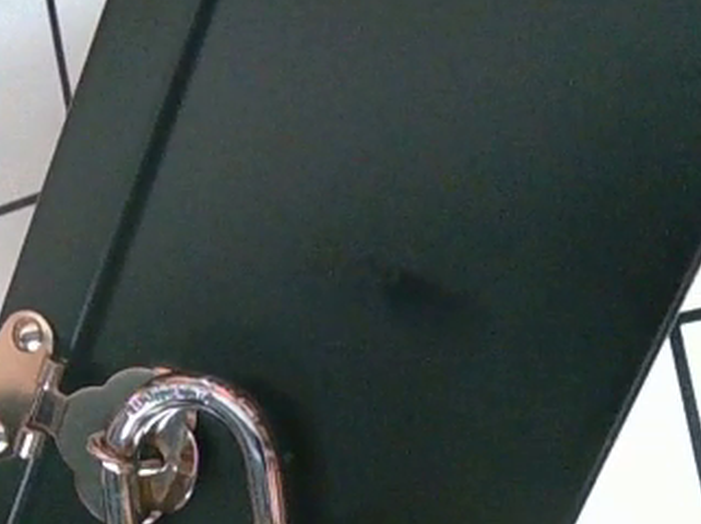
Query: Looking at this photo, what's the depth of the hasp seen at (27,391)?
Result: Around 12.8 cm.
Query: quick q: the surface at (112,31) under 16 cm from the cam?
Result: Yes.
Query: Please tell me the depth of the surface at (226,293) as seen from the camera.
Result: Around 12.0 cm.
Query: Estimate the true distance between the surface at (461,53) and the surface at (304,234).
Result: Around 3.1 cm.
Query: How far is the surface at (461,53) from where the picture was taken?
Result: Around 10.5 cm.
Query: Estimate the camera's range to the surface at (16,409).
Result: Around 12.8 cm.
Query: Find the distance between the surface at (169,514) and the camera.
Result: Around 12.1 cm.
Query: Along the viewing direction, how far away is the surface at (645,254)?
Result: Around 10.1 cm.
